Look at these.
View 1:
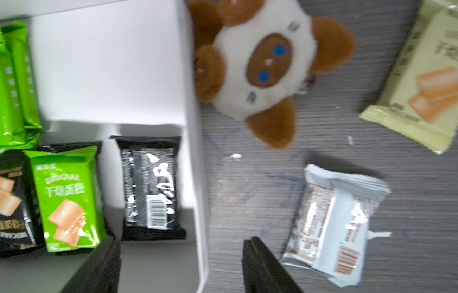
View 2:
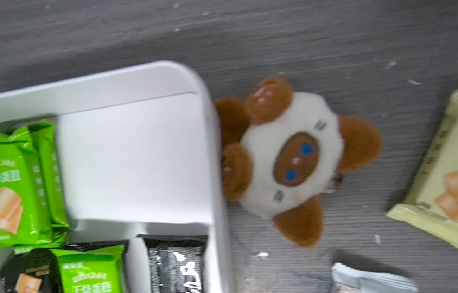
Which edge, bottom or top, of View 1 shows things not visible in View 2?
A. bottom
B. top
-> A
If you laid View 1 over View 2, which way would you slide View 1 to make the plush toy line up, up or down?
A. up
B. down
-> B
